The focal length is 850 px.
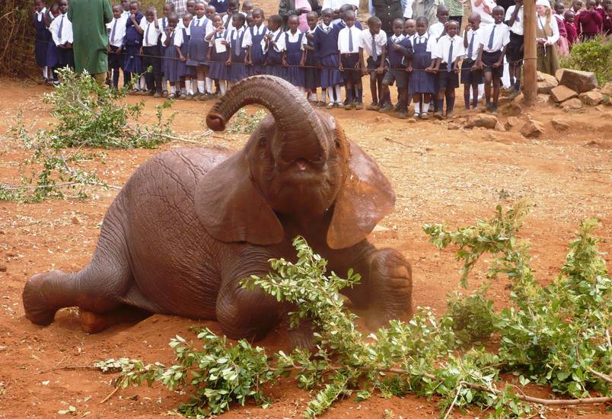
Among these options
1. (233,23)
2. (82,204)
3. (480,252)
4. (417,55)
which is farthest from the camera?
(233,23)

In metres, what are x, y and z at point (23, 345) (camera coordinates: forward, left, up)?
(5.41, 1.79, -0.86)

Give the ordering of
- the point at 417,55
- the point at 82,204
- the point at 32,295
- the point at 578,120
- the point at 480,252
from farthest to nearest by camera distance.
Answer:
the point at 417,55 → the point at 578,120 → the point at 82,204 → the point at 32,295 → the point at 480,252

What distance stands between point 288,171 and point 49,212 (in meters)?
4.87

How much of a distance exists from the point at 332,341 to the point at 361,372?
7.8 inches

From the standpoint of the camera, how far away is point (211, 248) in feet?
16.7

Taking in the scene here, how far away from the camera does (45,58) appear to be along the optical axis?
20562mm

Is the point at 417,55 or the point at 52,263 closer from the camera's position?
the point at 52,263

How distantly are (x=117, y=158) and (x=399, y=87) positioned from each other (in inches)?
277

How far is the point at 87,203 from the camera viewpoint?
8859 millimetres

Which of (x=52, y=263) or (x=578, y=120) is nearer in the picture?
(x=52, y=263)

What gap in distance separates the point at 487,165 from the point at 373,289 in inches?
265

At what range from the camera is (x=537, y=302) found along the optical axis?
168 inches

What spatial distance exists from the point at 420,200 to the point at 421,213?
2.09 ft

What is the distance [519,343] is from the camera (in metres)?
4.13

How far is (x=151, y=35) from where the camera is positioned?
19750 millimetres

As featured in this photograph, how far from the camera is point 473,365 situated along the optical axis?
151 inches

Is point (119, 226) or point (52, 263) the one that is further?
point (52, 263)

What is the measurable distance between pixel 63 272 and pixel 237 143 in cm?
679

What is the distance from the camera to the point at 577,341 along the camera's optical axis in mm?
3920

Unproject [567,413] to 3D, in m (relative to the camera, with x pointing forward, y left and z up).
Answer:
(3.68, -1.13, -0.88)

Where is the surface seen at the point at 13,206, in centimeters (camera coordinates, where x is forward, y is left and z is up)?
(857, 294, 3)

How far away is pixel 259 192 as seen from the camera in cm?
457
